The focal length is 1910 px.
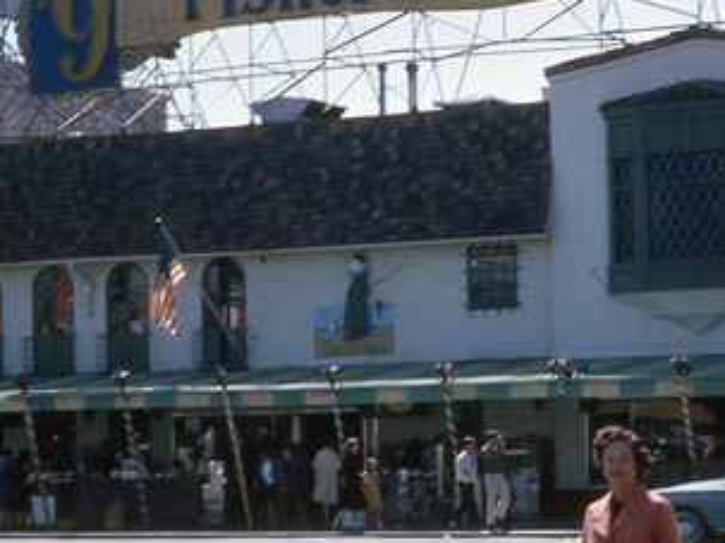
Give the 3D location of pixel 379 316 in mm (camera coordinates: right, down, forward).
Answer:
(342, 925, 38842)

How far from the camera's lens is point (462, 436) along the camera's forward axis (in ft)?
121

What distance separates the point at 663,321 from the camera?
119 ft

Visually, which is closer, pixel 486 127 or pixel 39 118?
pixel 486 127

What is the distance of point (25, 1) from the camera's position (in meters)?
45.5

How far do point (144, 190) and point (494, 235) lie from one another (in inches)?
325

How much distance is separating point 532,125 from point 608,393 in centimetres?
736

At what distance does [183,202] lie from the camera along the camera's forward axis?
4087 cm

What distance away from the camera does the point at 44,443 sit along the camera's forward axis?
4101cm

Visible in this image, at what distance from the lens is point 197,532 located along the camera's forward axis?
34717 millimetres

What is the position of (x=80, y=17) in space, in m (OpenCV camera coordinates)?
(-6.54, -5.86, 45.09)

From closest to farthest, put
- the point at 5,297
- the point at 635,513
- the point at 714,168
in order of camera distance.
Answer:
the point at 635,513, the point at 714,168, the point at 5,297

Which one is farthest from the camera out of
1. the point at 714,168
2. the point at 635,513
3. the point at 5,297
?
the point at 5,297

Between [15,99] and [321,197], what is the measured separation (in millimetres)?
11764

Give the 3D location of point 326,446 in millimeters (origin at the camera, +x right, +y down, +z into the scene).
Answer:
(-722, 3512, 38391)

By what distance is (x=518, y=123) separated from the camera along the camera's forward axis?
38.7 meters

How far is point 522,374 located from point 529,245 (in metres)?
3.67

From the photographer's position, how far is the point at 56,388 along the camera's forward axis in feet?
129

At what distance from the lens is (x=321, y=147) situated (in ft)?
132

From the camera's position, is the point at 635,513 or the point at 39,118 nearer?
the point at 635,513

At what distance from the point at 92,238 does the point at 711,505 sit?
61.4 feet

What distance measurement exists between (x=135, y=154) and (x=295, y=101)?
403cm
